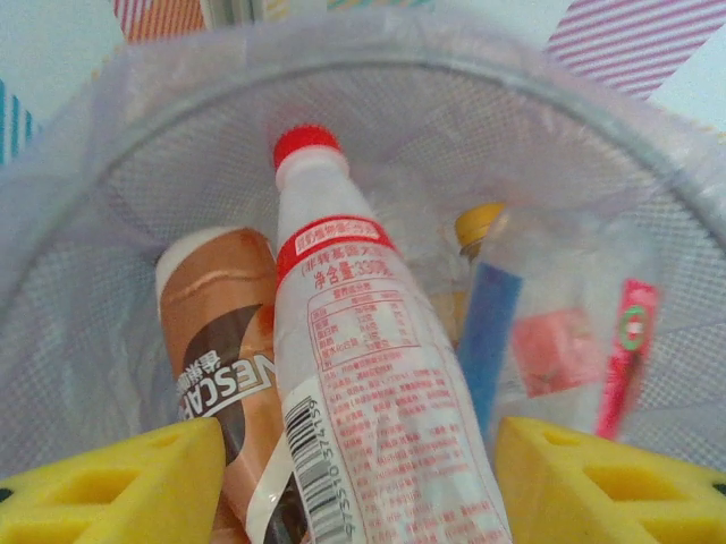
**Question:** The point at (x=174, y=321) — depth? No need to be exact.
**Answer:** 16 cm

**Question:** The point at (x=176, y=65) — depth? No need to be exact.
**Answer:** 15 cm

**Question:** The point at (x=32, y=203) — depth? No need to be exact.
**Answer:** 12 cm

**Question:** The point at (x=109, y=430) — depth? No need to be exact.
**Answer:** 16 cm

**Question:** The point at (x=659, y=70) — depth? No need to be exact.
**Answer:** 31 cm

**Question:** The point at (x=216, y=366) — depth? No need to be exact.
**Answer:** 15 cm

